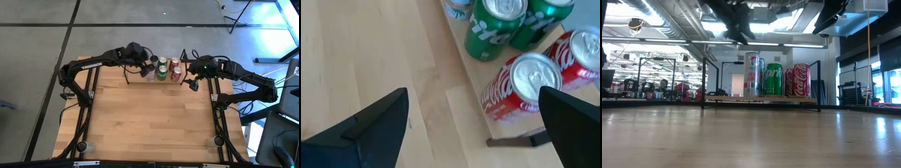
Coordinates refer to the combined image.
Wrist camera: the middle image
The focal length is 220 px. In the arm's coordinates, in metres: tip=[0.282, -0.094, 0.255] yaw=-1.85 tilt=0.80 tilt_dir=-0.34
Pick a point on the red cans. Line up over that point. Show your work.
Red cans: at (522, 85)
Where the gripper would land: (448, 142)
Offset right in the image ≈ 0.066 m
Offset up in the image ≈ 0.041 m
Image right, in the arm's axes = (cos(yaw), sin(yaw)) = (cos(-1.85), sin(-1.85)) = (-0.276, -0.961)
Image up, in the arm's axes = (-sin(yaw), cos(yaw)) = (0.961, -0.276)
Move = offset right * image right + offset up * image up = 0.066 * (-0.276, -0.961) + 0.041 * (0.961, -0.276) = (0.021, -0.075) m
New position = tip + move = (0.282, -0.094) + (0.021, -0.075) = (0.303, -0.169) m
Length of the move = sqrt(0.021^2 + (-0.075)^2) = 0.078 m
Lined up before moving (within 0.02 m)? 0.078 >= 0.02, so no
